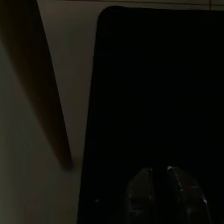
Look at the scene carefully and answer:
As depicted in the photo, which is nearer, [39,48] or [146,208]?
[146,208]

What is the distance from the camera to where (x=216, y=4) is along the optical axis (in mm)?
832

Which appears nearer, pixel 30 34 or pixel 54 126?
pixel 30 34

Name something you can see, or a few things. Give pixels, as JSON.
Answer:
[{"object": "dark mat", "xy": [217, 91]}]

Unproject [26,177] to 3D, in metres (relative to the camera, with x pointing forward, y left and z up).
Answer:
(0.761, 0.193, -0.148)

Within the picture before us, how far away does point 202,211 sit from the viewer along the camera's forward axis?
0.074 metres

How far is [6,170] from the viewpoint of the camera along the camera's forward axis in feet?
2.539

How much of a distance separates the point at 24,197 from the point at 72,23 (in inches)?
17.43

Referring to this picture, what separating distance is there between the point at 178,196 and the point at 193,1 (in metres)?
0.842

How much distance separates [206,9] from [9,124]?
0.560 metres

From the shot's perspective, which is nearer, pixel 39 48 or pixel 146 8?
pixel 39 48

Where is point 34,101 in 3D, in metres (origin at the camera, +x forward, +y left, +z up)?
(0.449, 0.101, 0.014)

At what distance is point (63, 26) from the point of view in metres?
0.870

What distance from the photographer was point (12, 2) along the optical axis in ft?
1.001

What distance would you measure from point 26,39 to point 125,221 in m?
0.303

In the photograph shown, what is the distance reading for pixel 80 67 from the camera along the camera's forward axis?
82.8cm

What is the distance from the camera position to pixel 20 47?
0.351 metres

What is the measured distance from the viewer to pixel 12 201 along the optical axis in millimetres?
749
